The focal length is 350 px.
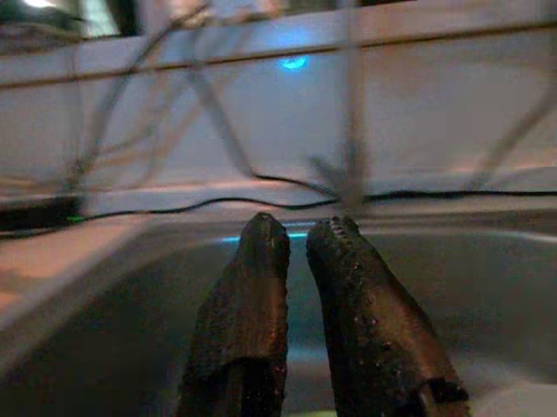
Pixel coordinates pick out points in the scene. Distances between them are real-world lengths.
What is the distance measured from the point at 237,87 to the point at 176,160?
0.432ft

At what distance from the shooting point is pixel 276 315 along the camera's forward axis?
0.208 ft

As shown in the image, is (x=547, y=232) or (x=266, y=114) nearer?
(x=547, y=232)

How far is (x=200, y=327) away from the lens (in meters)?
0.065

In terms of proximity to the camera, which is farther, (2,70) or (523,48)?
(2,70)

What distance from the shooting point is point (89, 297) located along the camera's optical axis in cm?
29.3

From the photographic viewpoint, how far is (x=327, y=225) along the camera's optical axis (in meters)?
0.093

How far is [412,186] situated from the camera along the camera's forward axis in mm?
441

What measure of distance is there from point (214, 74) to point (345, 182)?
0.211 metres

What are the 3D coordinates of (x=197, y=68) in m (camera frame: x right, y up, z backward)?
(-0.098, 0.168, -0.427)

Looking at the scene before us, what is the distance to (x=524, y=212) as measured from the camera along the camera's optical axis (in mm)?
369

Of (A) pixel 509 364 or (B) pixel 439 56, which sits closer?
(A) pixel 509 364

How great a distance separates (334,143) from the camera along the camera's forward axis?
43.3 centimetres

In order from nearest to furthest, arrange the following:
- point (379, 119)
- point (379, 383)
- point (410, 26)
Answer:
point (379, 383), point (410, 26), point (379, 119)

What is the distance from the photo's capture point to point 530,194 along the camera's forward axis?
417 millimetres

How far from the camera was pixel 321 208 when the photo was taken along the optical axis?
1.438ft

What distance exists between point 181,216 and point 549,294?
0.412m

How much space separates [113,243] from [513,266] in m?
0.426

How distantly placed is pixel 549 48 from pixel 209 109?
397 millimetres

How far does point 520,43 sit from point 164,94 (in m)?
0.418

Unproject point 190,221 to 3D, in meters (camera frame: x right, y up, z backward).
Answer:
(-0.111, -0.021, -0.446)

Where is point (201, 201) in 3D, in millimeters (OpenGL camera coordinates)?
(-105, 4, -485)

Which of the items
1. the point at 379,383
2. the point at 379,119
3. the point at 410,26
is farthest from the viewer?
the point at 379,119
